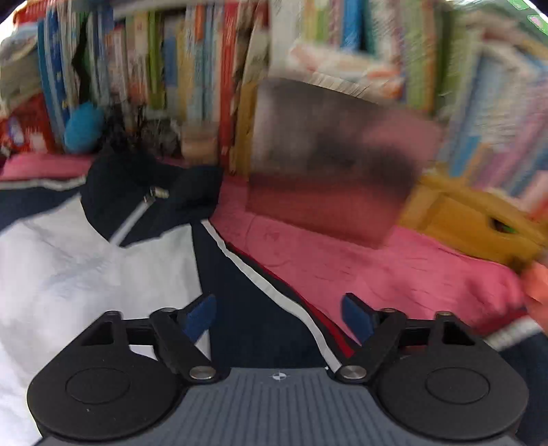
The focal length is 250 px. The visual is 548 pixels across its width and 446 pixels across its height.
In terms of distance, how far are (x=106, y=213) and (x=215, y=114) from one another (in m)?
0.19

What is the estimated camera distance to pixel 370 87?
0.722 ft

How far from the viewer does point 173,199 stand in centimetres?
25.4

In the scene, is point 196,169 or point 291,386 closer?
point 291,386

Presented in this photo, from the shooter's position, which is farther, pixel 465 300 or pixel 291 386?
pixel 465 300

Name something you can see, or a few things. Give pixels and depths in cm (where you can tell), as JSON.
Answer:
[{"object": "jacket", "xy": [85, 247]}, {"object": "pink cloth", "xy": [393, 267], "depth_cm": 26.6}]

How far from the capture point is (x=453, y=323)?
2.89 inches

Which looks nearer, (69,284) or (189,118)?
(69,284)

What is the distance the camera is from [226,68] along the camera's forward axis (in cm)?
26.1

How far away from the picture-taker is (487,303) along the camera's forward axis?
24.0 cm

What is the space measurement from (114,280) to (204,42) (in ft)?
0.96

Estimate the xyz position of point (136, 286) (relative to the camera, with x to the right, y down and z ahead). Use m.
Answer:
(-0.119, 0.041, 0.180)

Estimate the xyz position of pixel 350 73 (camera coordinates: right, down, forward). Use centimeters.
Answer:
(7.1, -16.8, 21.7)

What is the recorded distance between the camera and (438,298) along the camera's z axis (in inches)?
9.62

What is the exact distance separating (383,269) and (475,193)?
0.587 ft

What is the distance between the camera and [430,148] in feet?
0.69

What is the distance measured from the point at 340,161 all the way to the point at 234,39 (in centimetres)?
19.8

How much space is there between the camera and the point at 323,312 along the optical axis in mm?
221
